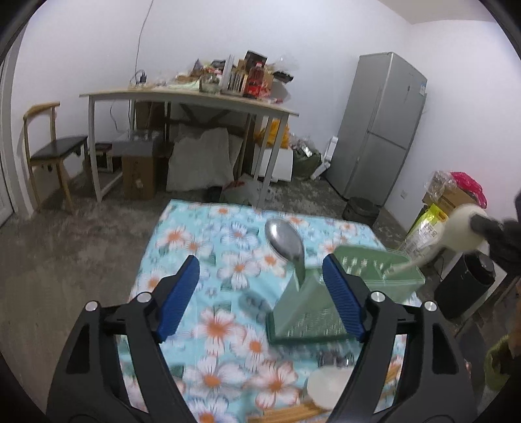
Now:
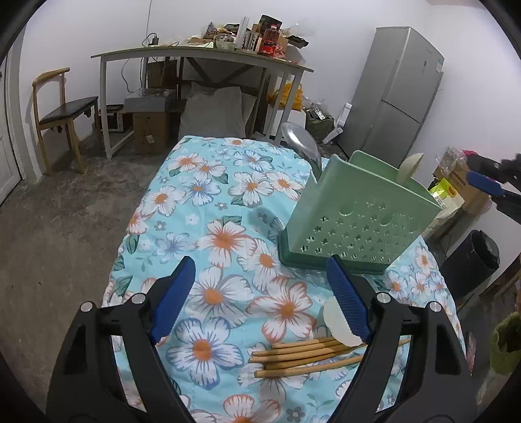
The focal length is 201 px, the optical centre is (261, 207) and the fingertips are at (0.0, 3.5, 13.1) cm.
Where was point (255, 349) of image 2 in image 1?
[250, 416]
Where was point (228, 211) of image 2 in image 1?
[218, 297]
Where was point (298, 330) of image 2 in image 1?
[286, 399]
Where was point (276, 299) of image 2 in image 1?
[266, 378]
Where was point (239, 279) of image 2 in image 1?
[232, 364]
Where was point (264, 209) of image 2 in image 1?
[252, 292]
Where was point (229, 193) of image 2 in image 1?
[218, 276]
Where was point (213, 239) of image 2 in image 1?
[206, 328]
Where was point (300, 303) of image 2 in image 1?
[287, 378]
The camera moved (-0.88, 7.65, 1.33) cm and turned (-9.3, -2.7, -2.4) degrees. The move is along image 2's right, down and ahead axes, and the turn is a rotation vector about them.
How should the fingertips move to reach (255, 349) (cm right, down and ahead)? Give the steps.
Match in image 1: (250, 416)
Lens distortion: too large to triangulate
Depth by eye ≈ 15.1 cm
Right of the camera ≈ -0.6 cm
Down from the camera ≈ 13.0 cm
From the fingertips = (right, down, depth) - fingertips = (-0.6, 13.0, 15.1) - (0.0, 3.5, 13.1) = (-0.6, 9.5, 2.0) cm
Between the fingers? no
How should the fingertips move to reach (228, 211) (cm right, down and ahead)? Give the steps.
Match in image 1: (218, 297)
Lens distortion: too large to triangulate
Depth by eye ≈ 26.3 cm
Right of the camera = (x - centre x) * depth / focal length = (228 - 261) * 26.3 / 201 = -4.3 cm
Down from the camera = (y - centre y) * depth / focal length = (211 - 207) * 26.3 / 201 = 0.5 cm
From the fingertips = (right, down, depth) - fingertips = (-4.3, 0.5, 26.3) - (0.0, 3.5, 13.1) = (-4.3, -3.0, 13.2) cm
Between the fingers? no
